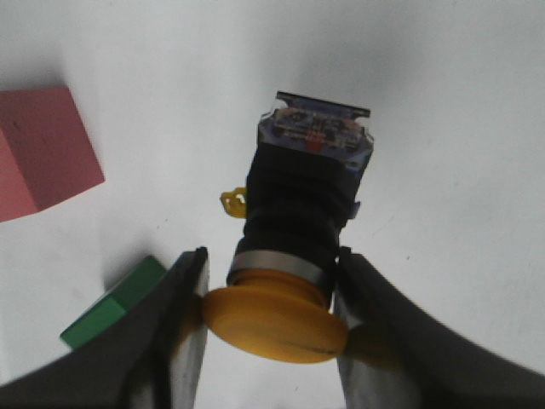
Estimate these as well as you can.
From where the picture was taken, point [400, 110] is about 21.3 cm away.
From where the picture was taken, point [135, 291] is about 22.9 cm away.
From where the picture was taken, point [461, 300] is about 23.5 cm away.
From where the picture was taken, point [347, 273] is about 10.5 cm away.
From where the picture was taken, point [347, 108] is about 13.3 cm away.
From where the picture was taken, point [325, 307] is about 11.0 cm away.
